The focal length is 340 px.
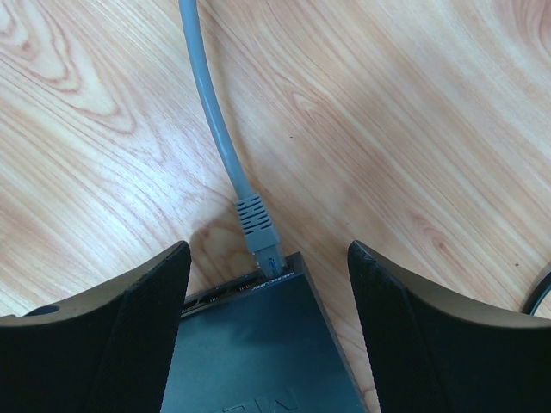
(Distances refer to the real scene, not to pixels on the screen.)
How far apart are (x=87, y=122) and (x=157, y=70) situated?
0.039m

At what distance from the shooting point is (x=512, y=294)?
15.1 centimetres

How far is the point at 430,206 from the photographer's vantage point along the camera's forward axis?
14.6 cm

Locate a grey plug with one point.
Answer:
(261, 237)

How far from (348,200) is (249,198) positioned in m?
0.044

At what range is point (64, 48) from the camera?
0.140 m

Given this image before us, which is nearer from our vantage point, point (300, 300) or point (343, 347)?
point (300, 300)

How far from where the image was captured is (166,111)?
14.3cm

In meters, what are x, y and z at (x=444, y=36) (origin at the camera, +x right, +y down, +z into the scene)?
(0.070, -0.068, 0.133)

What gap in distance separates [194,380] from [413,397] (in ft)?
0.295

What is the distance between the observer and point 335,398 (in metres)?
0.138

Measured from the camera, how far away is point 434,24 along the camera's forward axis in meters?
0.132

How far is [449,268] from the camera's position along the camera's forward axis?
0.150m

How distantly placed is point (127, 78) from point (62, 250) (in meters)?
0.086

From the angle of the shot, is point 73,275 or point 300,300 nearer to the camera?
point 300,300

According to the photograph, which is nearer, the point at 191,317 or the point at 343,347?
the point at 191,317

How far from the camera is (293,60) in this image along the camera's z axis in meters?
0.137

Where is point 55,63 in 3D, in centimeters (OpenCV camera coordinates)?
(-9.2, -6.1, 14.1)
